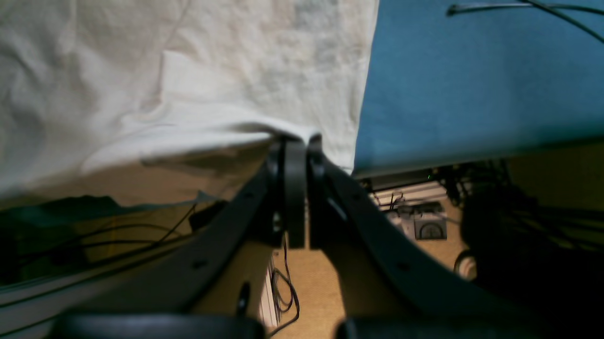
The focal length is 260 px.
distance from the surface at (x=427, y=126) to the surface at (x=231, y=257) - 18.6 centimetres.
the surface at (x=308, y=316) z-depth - 95.0 centimetres.
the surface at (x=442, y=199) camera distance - 84.8 centimetres.
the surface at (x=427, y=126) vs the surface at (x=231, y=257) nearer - The surface at (x=231, y=257).
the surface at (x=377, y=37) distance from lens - 20.9 centimetres.
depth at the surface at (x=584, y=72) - 18.1 centimetres.
